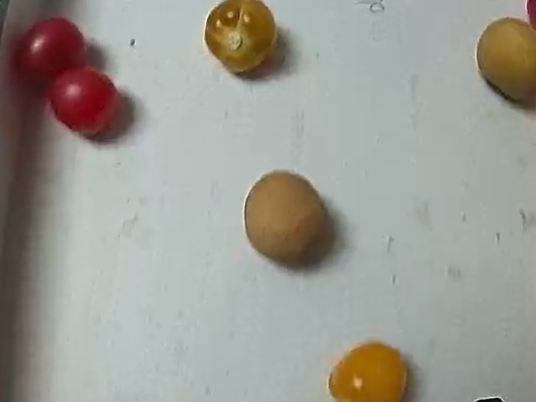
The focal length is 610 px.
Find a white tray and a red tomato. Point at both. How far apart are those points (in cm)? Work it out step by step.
White tray: pixel (106, 296), depth ≈ 18.7 cm
Red tomato: pixel (84, 98), depth ≈ 18.5 cm
Difference across the image ≈ 6.2 cm
Depth difference = 18.7 - 18.5 = 0.2 cm
Straight-line distance = sqrt(difference across the image^2 + depth difference^2) = sqrt(6.2^2 + 0.2^2) = 6.2 cm
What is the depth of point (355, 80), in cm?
20.0
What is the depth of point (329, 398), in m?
0.177
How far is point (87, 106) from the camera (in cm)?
18.6
